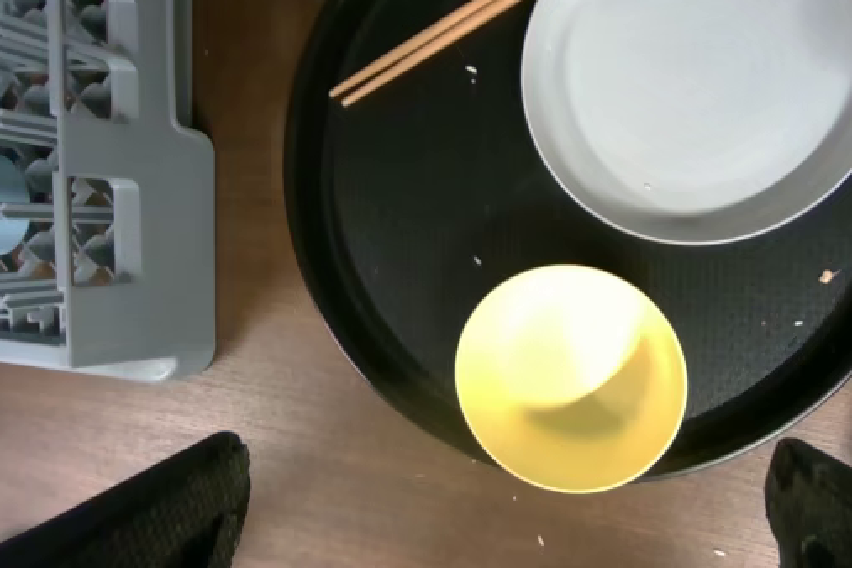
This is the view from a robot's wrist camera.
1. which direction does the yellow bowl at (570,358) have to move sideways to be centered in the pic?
left
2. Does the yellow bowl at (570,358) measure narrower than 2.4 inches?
No
